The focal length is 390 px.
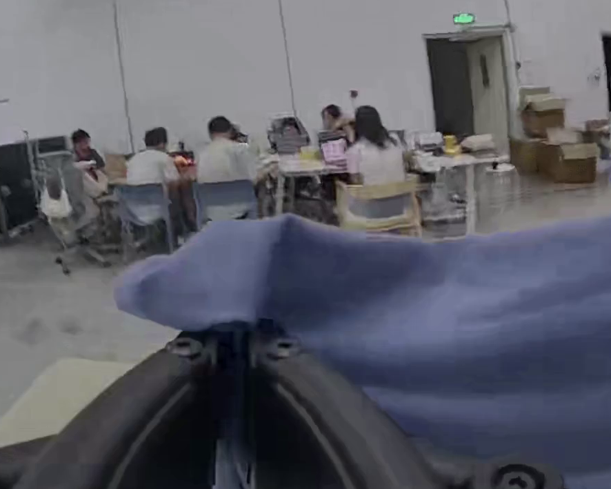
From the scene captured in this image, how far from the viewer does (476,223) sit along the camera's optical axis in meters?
3.695

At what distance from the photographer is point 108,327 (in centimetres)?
235.1

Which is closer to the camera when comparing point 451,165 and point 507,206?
point 451,165

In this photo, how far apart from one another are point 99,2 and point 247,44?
254.6cm

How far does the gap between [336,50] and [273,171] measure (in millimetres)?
2953

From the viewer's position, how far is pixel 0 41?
4685 mm

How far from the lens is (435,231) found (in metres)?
3.622

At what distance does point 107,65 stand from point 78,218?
333.4 centimetres

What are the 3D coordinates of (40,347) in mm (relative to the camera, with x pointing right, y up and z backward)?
(-1619, -745, -2081)

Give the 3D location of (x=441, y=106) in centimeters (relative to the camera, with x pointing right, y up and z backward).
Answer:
(228.4, 213.2, -595.8)

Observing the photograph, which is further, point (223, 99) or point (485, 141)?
point (223, 99)

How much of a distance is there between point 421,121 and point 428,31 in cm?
135.3

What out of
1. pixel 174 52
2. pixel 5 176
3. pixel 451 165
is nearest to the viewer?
pixel 451 165

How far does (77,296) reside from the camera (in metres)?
2.784

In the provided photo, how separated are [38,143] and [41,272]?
8.305ft

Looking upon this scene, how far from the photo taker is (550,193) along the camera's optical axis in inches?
166.67

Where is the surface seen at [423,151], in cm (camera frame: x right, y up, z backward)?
(106.1, 78.2, -334.8)

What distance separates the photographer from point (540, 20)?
504.8cm

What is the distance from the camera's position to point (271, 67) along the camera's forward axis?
5.172 metres

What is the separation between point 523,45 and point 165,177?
5767 millimetres

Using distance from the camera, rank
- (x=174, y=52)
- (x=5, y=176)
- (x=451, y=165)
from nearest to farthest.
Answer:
(x=451, y=165) → (x=5, y=176) → (x=174, y=52)

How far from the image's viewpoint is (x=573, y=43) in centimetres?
519.5

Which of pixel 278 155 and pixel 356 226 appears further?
pixel 278 155
